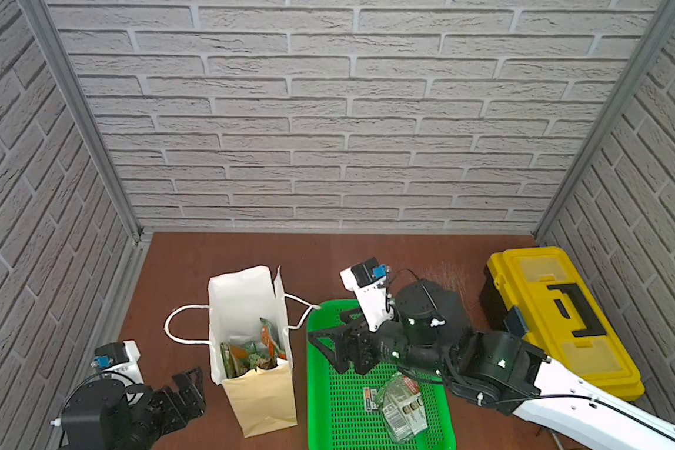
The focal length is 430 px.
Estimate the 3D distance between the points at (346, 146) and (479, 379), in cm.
74.2
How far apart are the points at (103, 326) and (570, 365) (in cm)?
105.0
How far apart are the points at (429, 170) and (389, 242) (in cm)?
22.5
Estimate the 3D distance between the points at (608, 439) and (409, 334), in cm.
21.9
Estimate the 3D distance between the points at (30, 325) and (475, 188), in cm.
108.7
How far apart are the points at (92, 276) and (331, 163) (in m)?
0.66
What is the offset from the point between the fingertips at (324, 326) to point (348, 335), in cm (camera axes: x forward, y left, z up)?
-8.8, -3.0, -0.1
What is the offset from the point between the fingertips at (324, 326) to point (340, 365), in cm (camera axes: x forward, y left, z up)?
-8.2, -1.9, -4.2
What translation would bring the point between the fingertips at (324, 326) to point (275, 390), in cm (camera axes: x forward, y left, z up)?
5.0, 8.1, -11.2
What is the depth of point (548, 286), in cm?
89.8
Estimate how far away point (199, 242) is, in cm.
120.6
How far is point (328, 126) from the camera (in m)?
1.01
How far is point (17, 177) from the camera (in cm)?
77.3
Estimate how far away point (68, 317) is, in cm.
94.9
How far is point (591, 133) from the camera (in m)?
1.00
